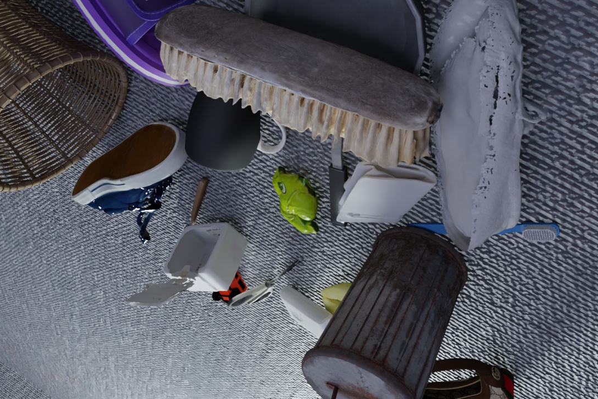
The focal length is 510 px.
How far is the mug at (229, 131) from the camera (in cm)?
59.8
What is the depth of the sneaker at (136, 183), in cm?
76.8
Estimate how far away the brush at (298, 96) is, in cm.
45.3
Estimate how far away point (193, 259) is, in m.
0.716
